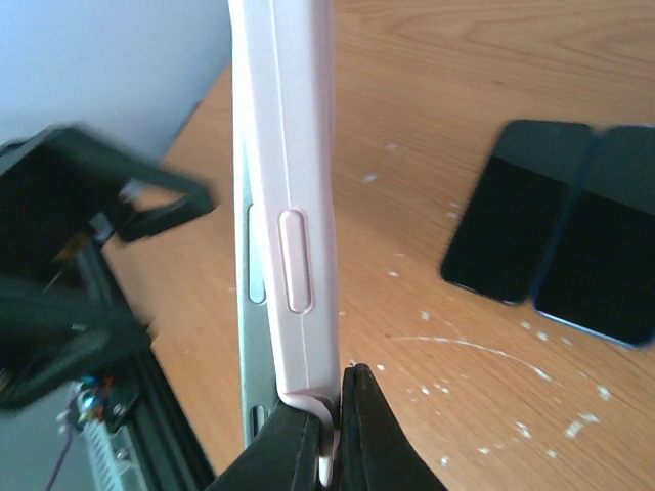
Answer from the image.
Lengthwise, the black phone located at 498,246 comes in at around 14.5 cm.
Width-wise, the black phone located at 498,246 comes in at 6.7 cm.
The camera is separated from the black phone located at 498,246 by 30.0 cm.
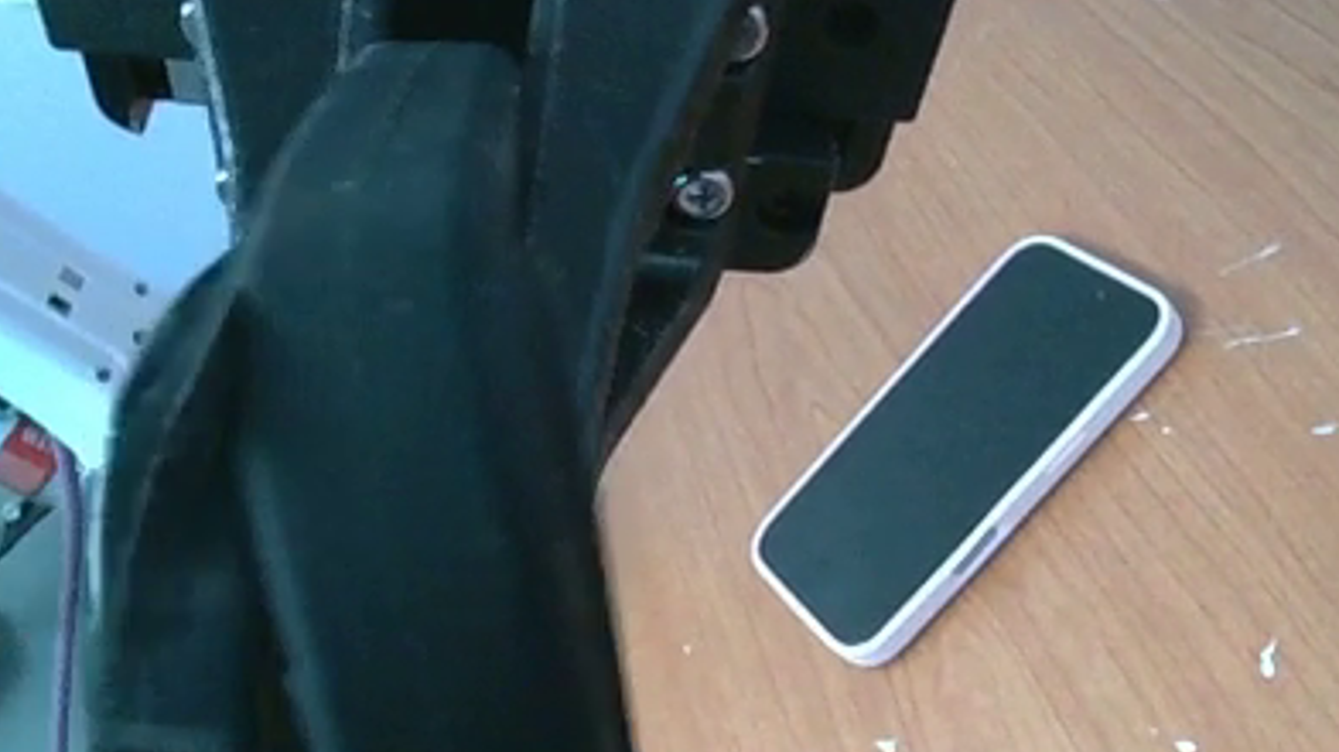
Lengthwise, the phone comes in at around 15.2 cm.
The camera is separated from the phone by 42.7 cm.
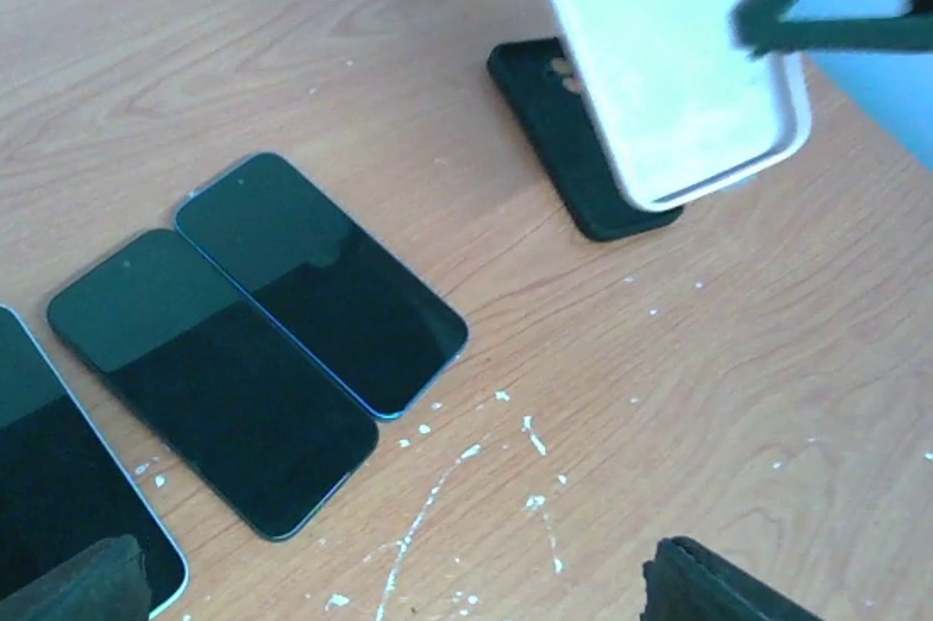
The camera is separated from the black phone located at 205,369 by 29.1 cm.
